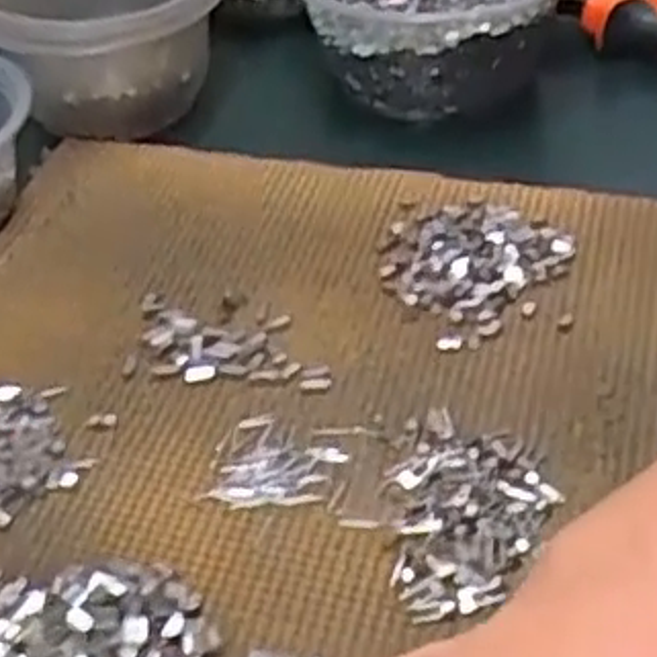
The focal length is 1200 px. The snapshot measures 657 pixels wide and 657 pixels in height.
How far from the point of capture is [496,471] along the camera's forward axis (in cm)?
36.8

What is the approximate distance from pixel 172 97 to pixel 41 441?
208mm

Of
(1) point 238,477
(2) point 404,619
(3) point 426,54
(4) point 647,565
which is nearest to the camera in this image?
(4) point 647,565

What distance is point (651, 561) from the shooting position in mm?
242

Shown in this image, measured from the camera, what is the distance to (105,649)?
318 mm

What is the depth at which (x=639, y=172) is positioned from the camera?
604 mm

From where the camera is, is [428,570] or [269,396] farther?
[269,396]

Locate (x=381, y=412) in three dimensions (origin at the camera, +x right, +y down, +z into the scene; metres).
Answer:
(0.017, 0.027, 0.393)

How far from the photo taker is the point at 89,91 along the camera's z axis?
52.2 cm

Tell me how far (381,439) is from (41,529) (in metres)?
0.110

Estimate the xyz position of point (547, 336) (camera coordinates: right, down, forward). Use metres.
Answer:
(0.074, 0.003, 0.417)

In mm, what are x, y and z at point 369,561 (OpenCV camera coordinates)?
(11, 67, 348)

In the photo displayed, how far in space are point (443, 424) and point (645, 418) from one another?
0.063m

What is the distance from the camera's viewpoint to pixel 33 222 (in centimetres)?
48.4

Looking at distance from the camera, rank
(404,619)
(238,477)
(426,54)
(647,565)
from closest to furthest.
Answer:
(647,565) < (404,619) < (238,477) < (426,54)

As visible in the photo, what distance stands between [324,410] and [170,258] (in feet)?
0.341

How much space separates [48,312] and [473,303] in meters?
0.158

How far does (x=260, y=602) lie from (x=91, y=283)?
0.169 meters

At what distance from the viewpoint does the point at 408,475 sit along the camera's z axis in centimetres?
36.9

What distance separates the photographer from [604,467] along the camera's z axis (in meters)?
0.372

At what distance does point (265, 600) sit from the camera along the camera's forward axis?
340mm

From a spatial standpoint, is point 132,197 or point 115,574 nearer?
point 115,574

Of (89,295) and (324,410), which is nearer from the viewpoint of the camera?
(324,410)
